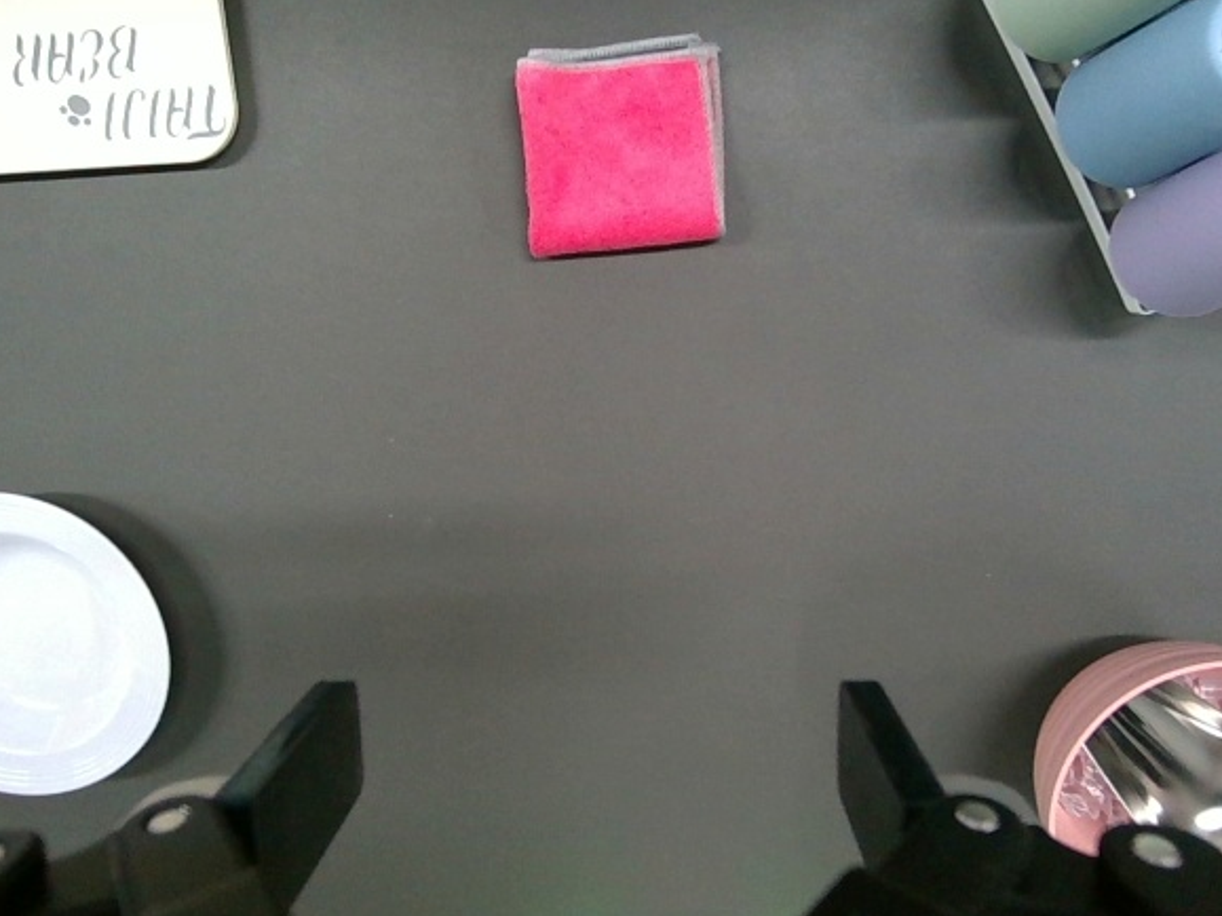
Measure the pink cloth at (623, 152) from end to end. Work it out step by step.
Real span ~ 12.2 cm
Edges: (615, 46), (632, 248)
Span in pixels = sqrt((632 - 615)**2 + (248 - 46)**2) = 203 px
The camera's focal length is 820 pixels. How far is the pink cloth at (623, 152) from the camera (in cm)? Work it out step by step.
Depth = focal length * real span / span in pixels = 820 * 12.2 / 203 = 49.3 cm
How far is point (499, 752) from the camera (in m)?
0.587
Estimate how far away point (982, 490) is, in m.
0.541
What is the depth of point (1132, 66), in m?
0.399
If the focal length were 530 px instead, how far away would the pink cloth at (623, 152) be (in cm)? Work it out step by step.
Depth = focal length * real span / span in pixels = 530 * 12.2 / 203 = 31.9 cm
